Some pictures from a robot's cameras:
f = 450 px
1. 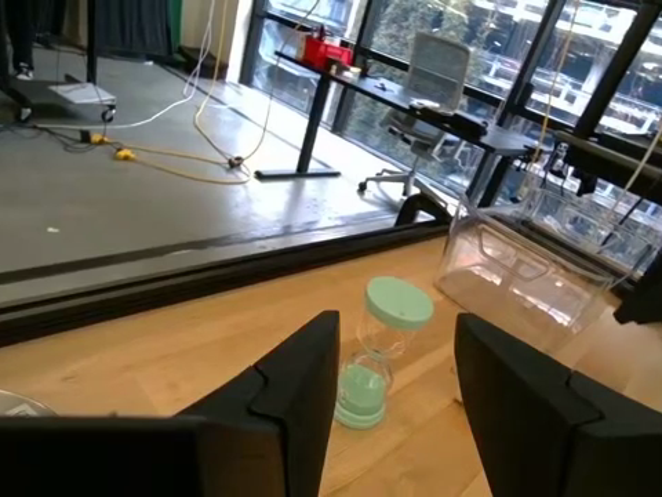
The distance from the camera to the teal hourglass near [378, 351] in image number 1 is 0.28 m.
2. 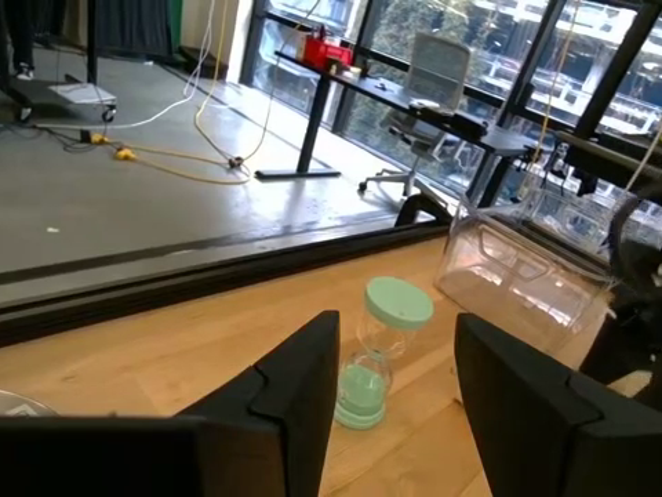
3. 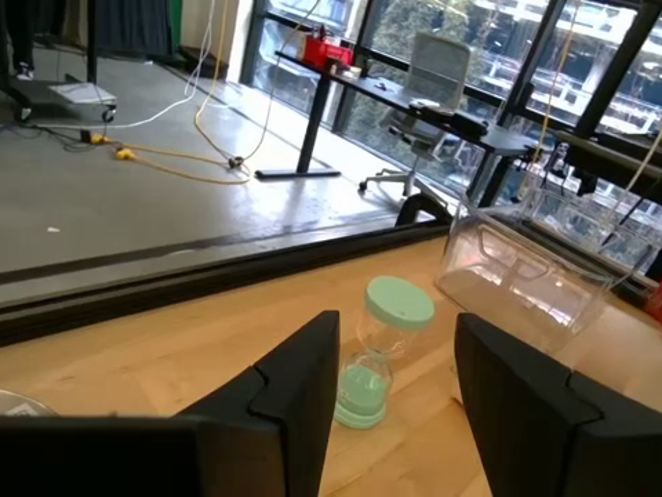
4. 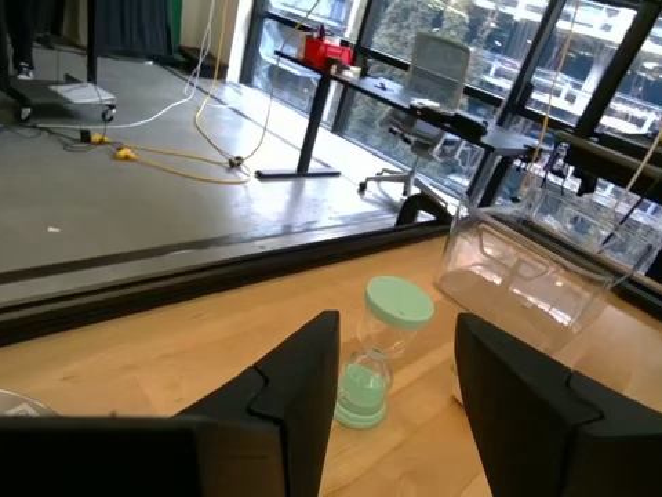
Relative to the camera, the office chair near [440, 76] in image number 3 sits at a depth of 2.89 m.
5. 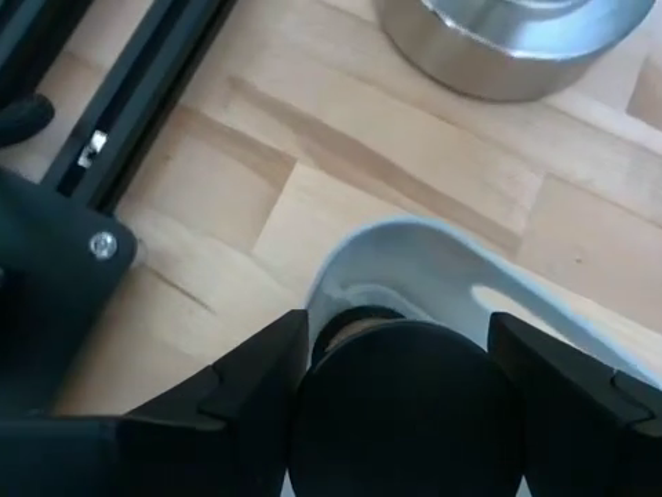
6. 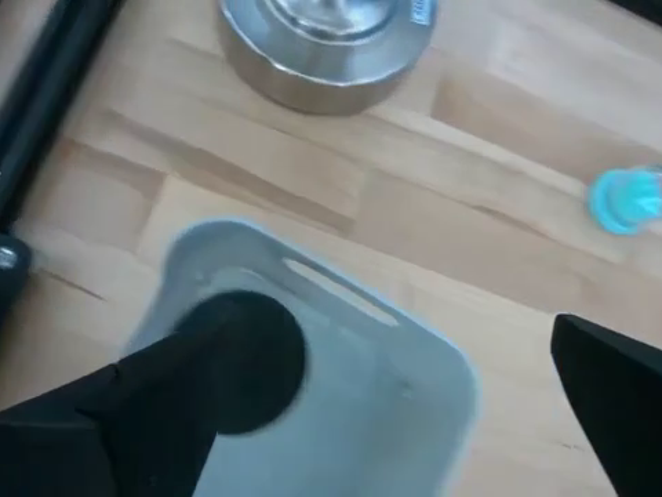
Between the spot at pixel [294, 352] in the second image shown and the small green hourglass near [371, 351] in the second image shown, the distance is 0.21 m.
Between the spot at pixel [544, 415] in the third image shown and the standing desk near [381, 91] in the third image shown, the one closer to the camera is the spot at pixel [544, 415] in the third image shown.
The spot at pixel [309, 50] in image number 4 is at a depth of 2.61 m.
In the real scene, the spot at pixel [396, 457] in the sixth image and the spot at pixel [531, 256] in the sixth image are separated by 0.15 m, point to point.
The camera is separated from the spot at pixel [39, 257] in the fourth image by 1.69 m.
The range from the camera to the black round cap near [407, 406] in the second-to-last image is 0.09 m.
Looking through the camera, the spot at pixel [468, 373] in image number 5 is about 0.09 m away.
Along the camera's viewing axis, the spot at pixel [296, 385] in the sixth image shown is 0.15 m out.
